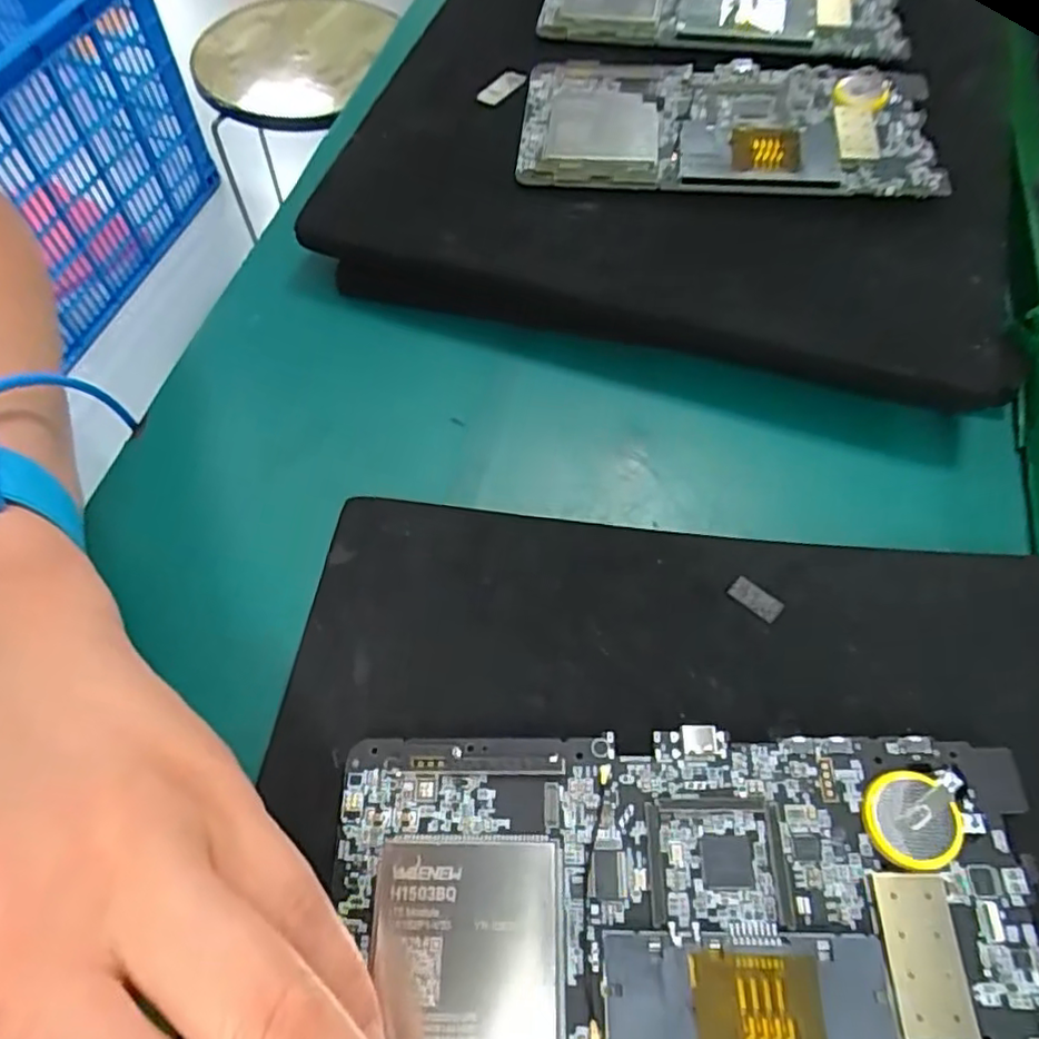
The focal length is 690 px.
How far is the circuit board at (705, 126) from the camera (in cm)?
26.6
